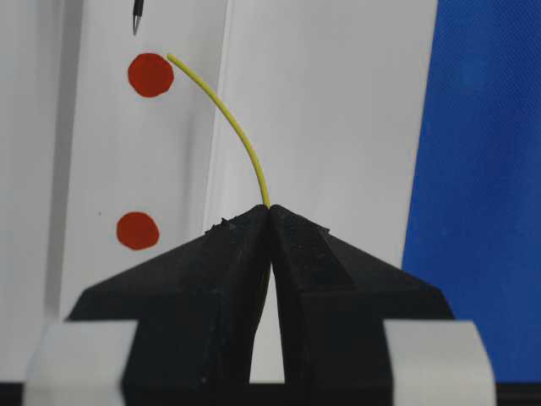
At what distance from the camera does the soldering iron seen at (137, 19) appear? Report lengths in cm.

20.3 cm

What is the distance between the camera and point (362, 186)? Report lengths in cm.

23.6 cm

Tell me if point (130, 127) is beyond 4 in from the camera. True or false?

true

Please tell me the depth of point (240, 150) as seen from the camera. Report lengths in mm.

231 mm

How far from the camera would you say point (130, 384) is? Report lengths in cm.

6.1 cm

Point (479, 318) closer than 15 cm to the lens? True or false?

false

